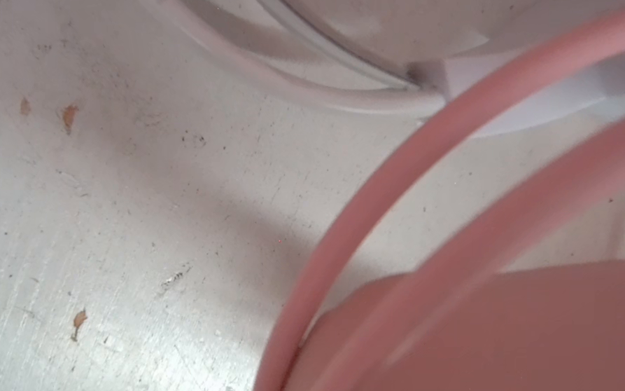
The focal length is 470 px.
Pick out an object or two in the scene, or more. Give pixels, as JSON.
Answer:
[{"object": "pink double headband", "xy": [385, 188]}]

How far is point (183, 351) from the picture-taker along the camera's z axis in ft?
0.535

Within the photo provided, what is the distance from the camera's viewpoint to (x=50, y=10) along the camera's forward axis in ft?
0.428

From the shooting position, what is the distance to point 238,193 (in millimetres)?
159

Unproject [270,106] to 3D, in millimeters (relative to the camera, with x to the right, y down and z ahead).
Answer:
(-15, -27, 156)

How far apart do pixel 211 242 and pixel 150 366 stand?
48 mm

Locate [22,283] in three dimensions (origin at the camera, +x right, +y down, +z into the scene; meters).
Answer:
(-0.094, 0.027, 0.141)

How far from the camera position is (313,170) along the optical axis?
16.6cm

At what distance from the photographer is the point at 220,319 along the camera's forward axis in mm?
165

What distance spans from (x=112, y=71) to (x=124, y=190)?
3.4 centimetres

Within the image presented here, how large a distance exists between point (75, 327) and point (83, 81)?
76 millimetres

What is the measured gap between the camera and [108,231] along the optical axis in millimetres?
147

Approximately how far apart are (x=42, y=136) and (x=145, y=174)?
1.27 inches

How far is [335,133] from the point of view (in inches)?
6.52

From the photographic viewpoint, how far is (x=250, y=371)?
0.568 feet
